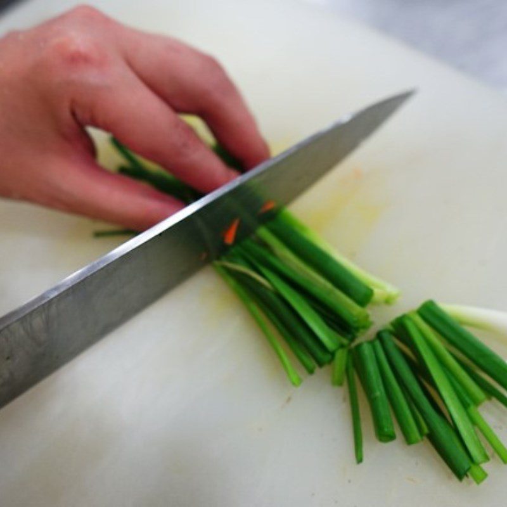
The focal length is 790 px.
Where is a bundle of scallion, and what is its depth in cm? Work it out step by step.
Pixel: (286, 278)
Opposite edges: (114, 139), (355, 336)
Size in pixels = √((355 - 114)² + (336 - 139)²) = 311 px
Actual size ≈ 11.1 cm
Distance = focal length · actual size / size in pixels = 790 · 11.1 / 311 = 28.2 cm
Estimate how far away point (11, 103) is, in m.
0.275
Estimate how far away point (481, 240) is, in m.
0.294
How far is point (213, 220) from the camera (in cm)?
27.8
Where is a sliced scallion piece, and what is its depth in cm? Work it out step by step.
Pixel: (446, 392)
Opposite edges: (405, 315), (484, 462)
Size in pixels = √((484 - 405)² + (462 - 315)²) = 167 px
Actual size ≈ 5.3 cm
Distance = focal length · actual size / size in pixels = 790 · 5.3 / 167 = 25.1 cm
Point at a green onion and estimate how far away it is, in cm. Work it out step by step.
Pixel: (427, 410)
Opposite edges: (381, 333), (465, 474)
Size in pixels = √((465 - 381)² + (474 - 333)²) = 164 px
Actual size ≈ 5.2 cm
Distance = focal length · actual size / size in pixels = 790 · 5.2 / 164 = 25.0 cm
